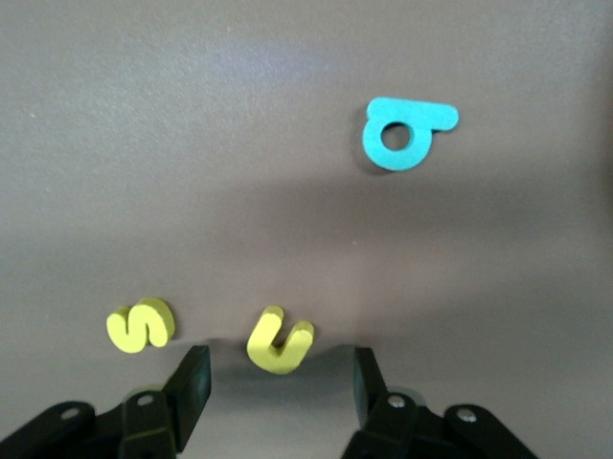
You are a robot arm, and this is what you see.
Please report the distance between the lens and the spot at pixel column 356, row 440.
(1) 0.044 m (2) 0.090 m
(2)
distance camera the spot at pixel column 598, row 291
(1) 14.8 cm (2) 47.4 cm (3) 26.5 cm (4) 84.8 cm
(1)
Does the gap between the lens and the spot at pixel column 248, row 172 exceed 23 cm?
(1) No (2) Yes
(1)
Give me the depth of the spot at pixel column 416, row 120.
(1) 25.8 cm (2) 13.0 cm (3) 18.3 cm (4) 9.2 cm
(2)
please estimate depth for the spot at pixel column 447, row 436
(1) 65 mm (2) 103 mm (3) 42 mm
(2)
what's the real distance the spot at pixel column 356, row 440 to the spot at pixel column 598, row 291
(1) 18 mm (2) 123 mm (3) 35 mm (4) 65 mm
(2)
